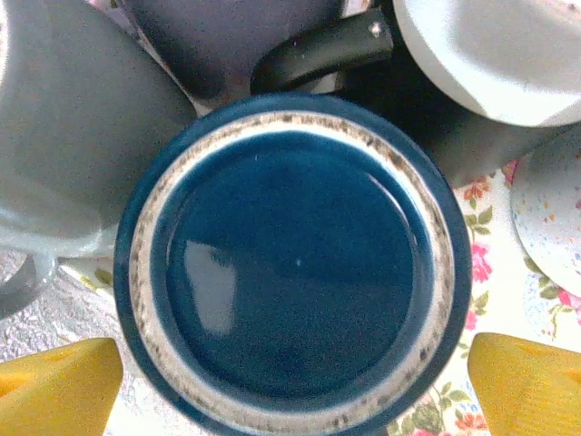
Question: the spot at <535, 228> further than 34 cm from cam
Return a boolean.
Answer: False

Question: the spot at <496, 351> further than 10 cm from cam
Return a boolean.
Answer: False

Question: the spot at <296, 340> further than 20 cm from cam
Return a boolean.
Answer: False

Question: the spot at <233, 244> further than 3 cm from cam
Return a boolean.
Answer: True

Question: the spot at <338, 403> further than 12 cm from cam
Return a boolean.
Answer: False

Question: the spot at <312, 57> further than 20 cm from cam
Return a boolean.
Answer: False

